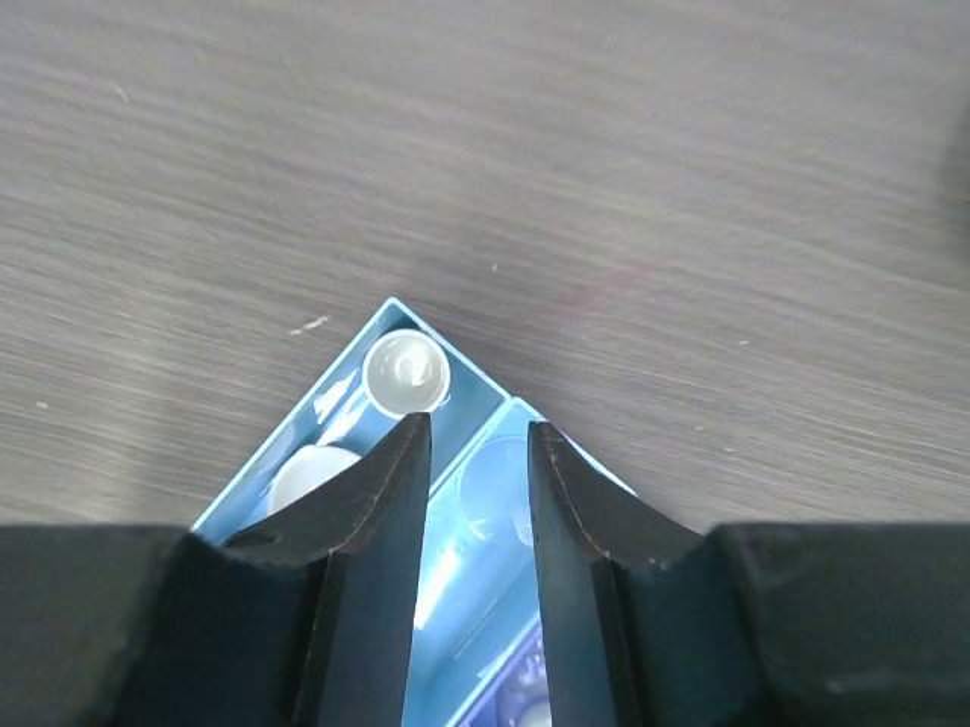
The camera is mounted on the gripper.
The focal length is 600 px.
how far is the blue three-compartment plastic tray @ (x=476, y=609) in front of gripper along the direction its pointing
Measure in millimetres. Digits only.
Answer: 28
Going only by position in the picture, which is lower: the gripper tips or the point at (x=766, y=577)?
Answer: the point at (x=766, y=577)
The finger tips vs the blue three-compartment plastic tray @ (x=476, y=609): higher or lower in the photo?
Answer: higher
